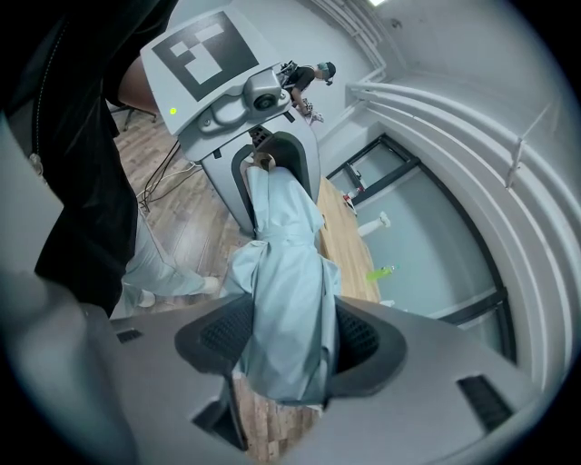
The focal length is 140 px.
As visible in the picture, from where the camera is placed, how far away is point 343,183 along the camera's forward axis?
2225 mm

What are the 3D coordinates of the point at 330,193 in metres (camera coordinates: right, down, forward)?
(0.324, -0.290, 1.131)

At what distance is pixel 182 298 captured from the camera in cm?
65.5

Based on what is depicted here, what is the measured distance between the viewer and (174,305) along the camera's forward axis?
0.604m

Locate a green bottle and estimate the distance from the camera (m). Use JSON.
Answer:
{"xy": [380, 272], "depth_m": 0.802}

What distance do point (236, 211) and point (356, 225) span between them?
1.297 m

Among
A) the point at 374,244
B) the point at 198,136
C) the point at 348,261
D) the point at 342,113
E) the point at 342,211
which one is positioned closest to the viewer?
the point at 198,136

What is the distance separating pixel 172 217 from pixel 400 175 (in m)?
2.458

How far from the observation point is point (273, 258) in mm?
113

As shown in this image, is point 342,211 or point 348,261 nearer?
point 348,261

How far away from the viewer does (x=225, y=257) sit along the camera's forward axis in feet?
3.243

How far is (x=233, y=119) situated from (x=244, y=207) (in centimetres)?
7.9

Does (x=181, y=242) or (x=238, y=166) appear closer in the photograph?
(x=238, y=166)

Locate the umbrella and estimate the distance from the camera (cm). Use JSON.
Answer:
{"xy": [285, 300], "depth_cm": 9.7}

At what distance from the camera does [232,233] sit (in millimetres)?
1128

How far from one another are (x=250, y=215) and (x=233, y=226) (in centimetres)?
113.7

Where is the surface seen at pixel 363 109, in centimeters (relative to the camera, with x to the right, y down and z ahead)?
(135.3, -227.2, 195.5)

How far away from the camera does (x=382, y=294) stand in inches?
47.07

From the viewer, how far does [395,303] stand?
1060 mm
